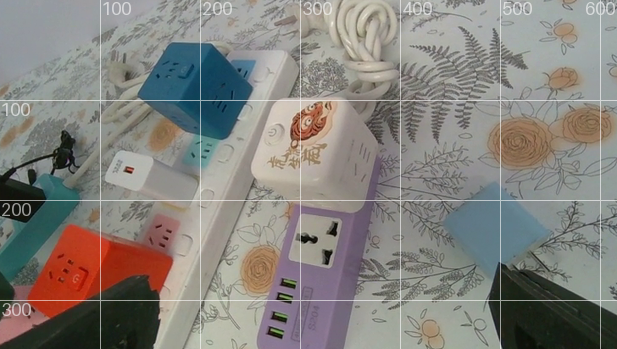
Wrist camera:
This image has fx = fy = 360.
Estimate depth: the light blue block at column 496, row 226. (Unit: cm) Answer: 20.6
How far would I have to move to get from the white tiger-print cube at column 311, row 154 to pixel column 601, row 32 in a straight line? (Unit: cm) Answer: 23.2
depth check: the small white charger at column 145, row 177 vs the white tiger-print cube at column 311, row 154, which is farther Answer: small white charger
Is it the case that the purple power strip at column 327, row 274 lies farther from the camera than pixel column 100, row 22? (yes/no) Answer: no
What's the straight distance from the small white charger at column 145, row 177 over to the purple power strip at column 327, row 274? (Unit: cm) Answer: 15.4
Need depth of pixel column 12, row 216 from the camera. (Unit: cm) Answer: 40.6
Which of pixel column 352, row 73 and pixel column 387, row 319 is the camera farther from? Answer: pixel column 352, row 73
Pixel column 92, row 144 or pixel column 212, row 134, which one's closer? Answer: pixel column 212, row 134
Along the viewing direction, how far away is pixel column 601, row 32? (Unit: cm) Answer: 24.7
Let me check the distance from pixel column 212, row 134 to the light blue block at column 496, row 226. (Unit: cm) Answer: 23.4
